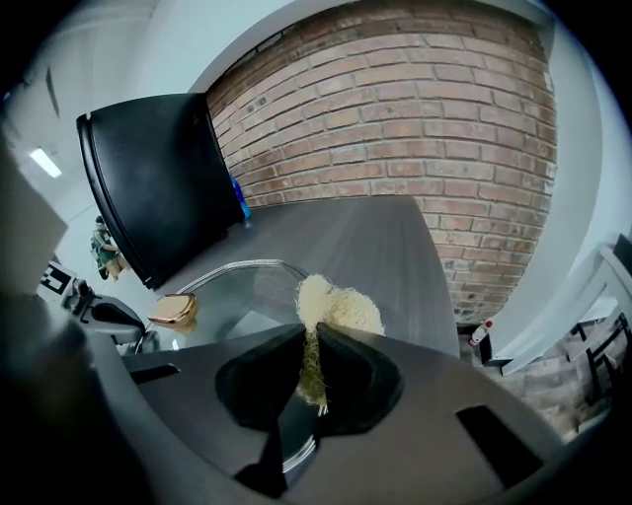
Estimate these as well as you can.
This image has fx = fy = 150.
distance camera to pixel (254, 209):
70 centimetres
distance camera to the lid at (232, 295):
21 centimetres
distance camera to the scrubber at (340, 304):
11 centimetres
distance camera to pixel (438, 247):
46 centimetres
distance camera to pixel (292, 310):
17 centimetres
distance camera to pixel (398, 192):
44 centimetres
